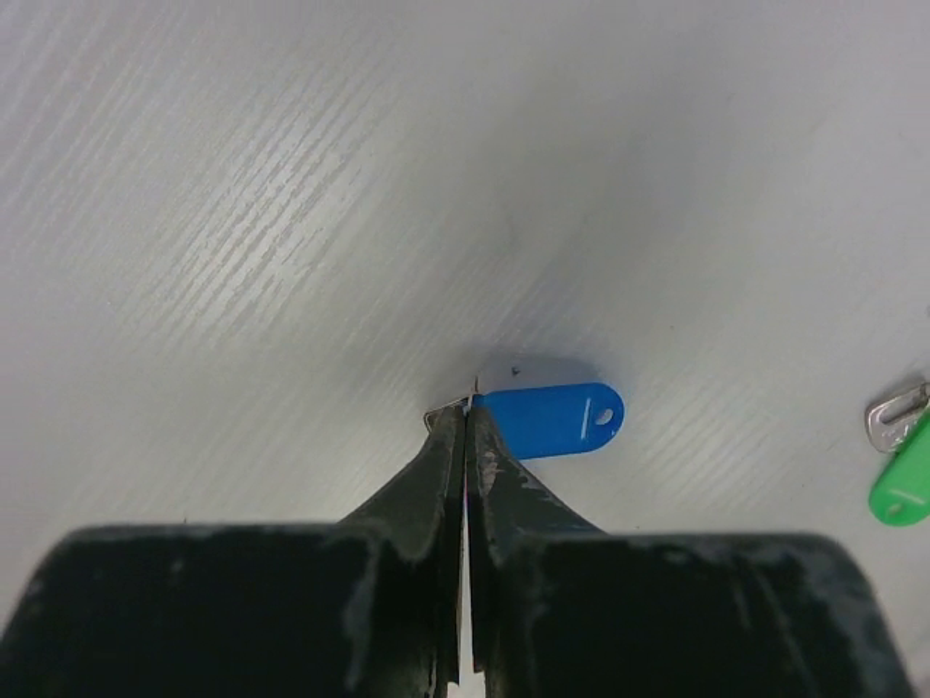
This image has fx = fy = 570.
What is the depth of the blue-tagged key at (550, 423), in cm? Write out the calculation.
True span ~ 2.1 cm
Opposite edges: (547, 387), (553, 455)
Span in pixels = sqrt((553 - 547)**2 + (455 - 387)**2) = 68 px
Distance = focal length * true span / span in pixels = 570 * 2.1 / 68 = 17.6 cm
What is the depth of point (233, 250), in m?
0.145
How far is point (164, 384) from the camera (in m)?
0.153
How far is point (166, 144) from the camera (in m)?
0.137
